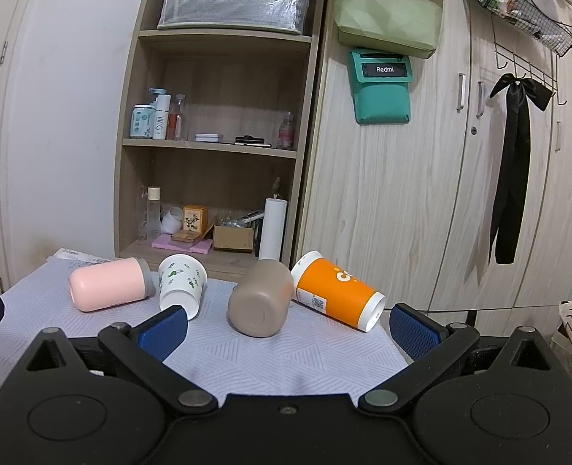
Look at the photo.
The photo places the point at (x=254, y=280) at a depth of forty centimetres.
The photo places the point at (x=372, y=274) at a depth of seventy-eight centimetres.
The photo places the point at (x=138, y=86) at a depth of seventy-five centimetres.
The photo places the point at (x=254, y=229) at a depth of ninety-four centimetres.
